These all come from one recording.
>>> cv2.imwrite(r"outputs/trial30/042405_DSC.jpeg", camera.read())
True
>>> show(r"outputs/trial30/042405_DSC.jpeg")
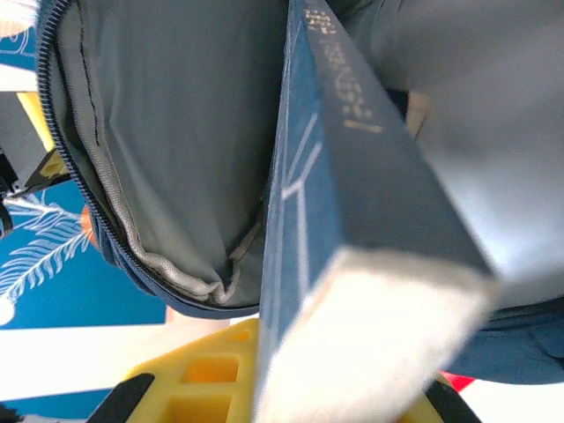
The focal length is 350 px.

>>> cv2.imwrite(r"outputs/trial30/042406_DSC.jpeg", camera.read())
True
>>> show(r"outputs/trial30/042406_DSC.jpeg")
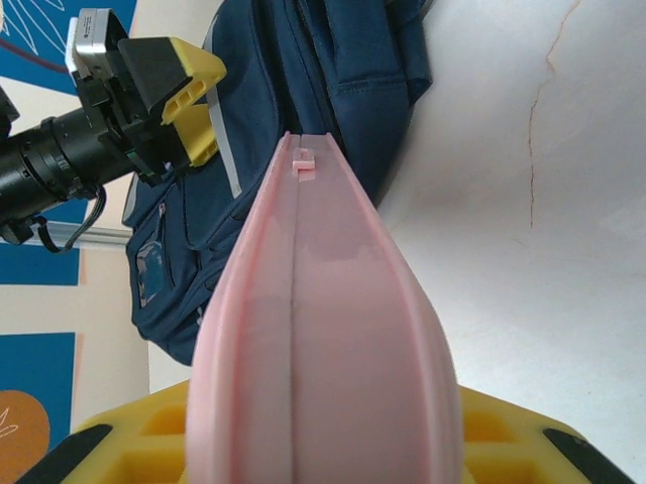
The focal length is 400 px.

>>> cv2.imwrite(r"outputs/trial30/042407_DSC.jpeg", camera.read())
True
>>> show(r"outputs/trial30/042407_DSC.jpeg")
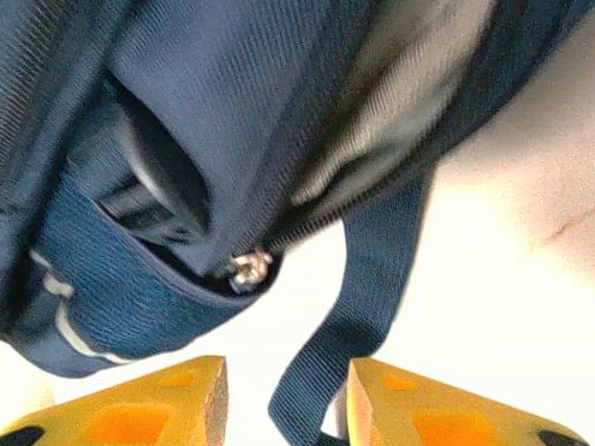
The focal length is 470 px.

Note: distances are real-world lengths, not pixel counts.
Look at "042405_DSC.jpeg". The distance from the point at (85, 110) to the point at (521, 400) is 12 inches.
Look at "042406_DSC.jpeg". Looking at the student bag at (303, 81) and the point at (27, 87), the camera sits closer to the student bag at (303, 81).
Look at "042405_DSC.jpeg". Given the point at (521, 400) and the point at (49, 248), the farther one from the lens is the point at (49, 248).
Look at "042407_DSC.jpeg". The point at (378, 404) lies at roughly 3 inches from the camera.
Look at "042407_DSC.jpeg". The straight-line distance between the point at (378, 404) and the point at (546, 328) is 2 inches.
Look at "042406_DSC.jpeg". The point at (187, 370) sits 24 inches from the camera.
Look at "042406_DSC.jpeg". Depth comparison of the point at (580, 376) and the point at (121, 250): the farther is the point at (121, 250).
